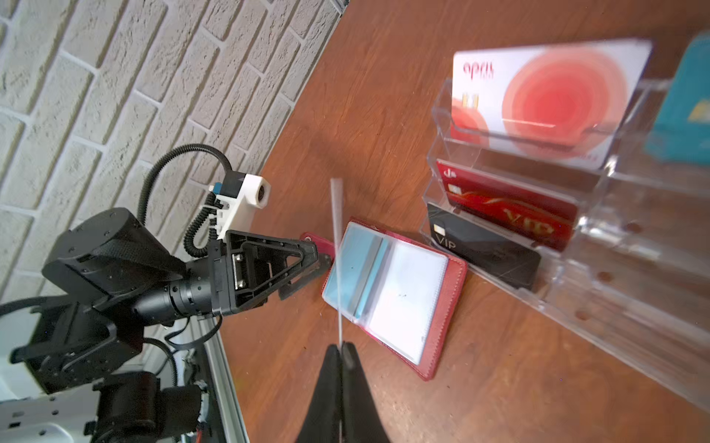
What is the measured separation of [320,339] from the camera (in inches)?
12.21

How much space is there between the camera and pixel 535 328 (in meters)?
0.181

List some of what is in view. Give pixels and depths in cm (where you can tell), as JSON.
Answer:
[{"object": "red VIP card", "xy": [511, 215], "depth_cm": 17.7}, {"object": "black VIP card", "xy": [483, 250], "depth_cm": 18.8}, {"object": "white-and-red card", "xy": [546, 100], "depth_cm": 13.4}, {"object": "clear acrylic tiered stand", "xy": [614, 268]}]

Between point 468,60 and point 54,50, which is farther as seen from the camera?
point 54,50

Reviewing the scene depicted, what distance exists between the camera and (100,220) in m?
0.229

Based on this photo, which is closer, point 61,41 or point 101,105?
point 61,41

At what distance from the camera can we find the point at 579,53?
11.6 cm

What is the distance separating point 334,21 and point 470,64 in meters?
0.589

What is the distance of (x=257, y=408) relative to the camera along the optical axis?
348mm

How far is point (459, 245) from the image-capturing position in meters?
0.211

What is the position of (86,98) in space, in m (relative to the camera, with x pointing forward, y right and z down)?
(0.422, -0.429, -0.187)

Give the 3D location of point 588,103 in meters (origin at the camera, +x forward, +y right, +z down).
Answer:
(0.121, 0.121, -0.051)

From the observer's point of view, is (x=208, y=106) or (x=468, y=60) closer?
(x=468, y=60)

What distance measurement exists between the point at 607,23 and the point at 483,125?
16.0cm

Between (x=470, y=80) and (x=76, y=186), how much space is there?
0.644 metres

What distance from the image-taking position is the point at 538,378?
172 millimetres

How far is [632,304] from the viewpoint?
6.00 inches

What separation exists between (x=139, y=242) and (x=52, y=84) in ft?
1.279
